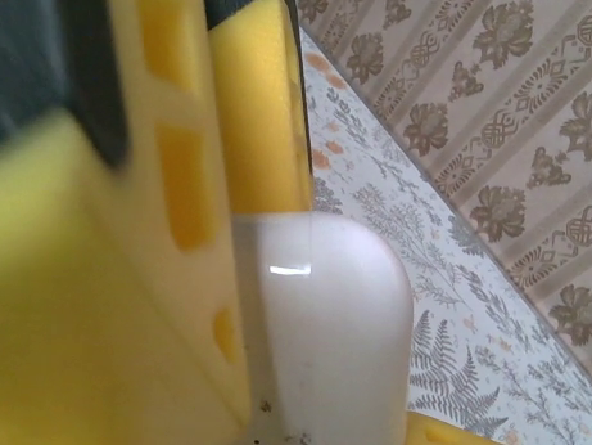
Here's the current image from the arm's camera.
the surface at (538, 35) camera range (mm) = 547
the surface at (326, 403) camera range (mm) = 66
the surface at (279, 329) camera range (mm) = 63
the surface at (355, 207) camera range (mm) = 522
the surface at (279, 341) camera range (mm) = 63
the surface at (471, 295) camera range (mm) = 514
